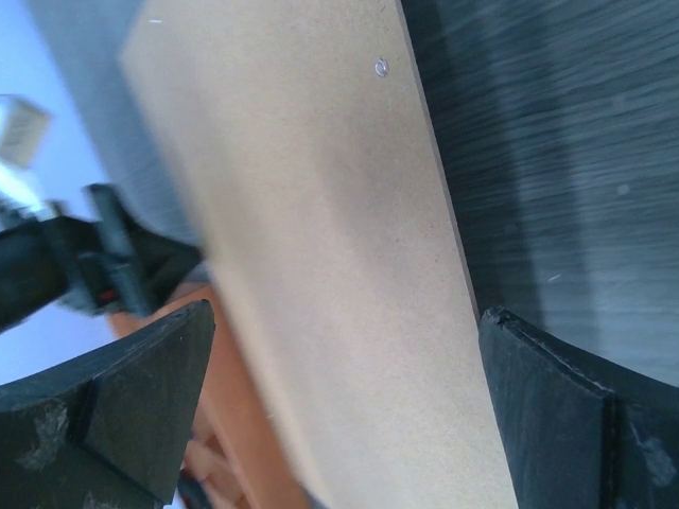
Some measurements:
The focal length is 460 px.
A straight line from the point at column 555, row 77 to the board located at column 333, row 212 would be 12.9 centimeters long.
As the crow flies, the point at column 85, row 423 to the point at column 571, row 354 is 9.7 centimeters.
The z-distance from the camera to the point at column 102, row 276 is 33.1 centimeters.
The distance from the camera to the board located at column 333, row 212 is 24.6 centimeters.
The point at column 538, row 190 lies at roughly 16.2 centimeters from the camera.
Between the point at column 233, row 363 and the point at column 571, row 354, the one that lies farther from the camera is the point at column 233, row 363.
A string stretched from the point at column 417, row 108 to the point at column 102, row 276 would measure 26.1 centimeters.
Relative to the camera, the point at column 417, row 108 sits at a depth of 18.0 centimeters.
